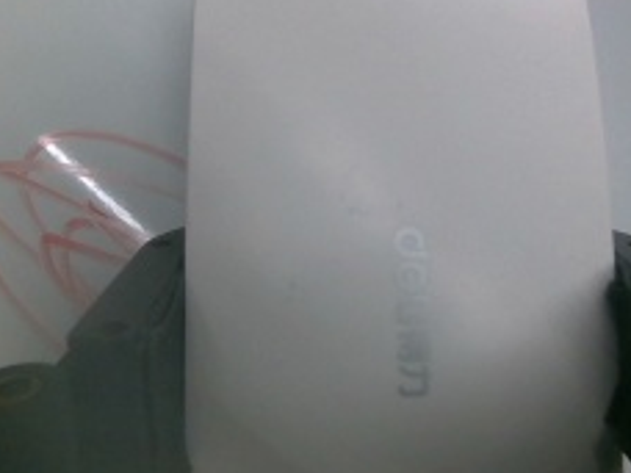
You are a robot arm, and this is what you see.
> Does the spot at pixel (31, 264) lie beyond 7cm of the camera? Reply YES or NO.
YES
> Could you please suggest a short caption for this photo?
Pale object between dark gripper jaws
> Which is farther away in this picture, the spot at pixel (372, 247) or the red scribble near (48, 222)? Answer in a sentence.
I'd go with the red scribble near (48, 222).
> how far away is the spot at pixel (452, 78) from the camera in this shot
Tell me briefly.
Approximately 8.2cm.
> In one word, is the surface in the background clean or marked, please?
Marked
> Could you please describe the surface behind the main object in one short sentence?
It is a smooth, shiny, whitish surface with red scribbled lines on it.
